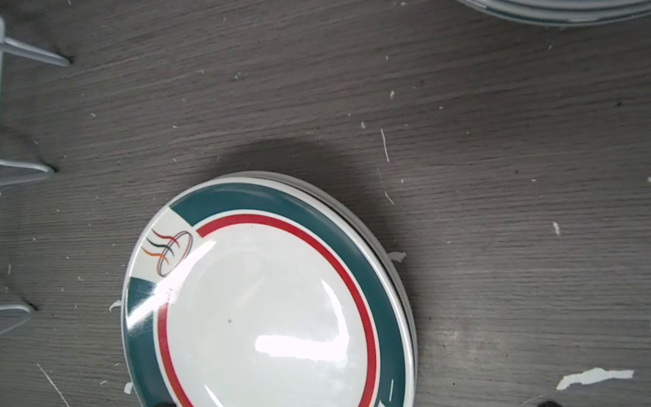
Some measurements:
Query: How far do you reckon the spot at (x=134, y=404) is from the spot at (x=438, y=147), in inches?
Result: approximately 10.9 inches
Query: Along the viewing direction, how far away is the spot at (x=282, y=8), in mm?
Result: approximately 206 millimeters
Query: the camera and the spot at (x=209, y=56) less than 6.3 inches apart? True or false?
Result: false
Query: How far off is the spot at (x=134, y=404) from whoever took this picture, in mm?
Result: approximately 285 millimeters
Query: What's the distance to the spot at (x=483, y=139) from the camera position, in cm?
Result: approximately 17.3 centimeters
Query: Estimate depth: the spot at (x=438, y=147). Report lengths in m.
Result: approximately 0.182 meters
